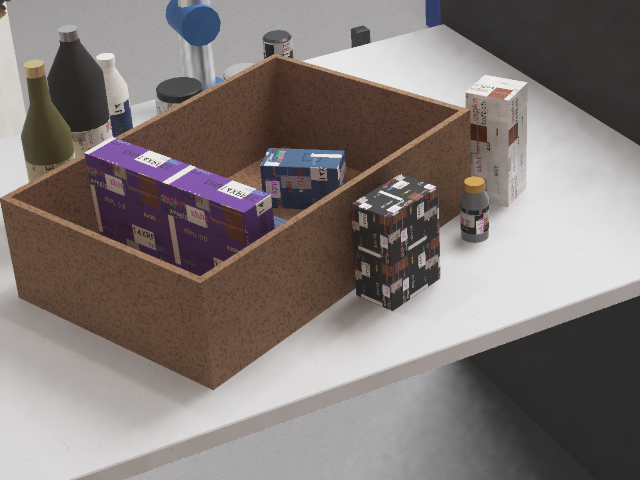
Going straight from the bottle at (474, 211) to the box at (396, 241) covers 22cm.
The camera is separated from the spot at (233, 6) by 527cm.
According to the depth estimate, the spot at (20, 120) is 360cm from the camera.
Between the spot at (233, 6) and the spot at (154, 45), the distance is 40cm.
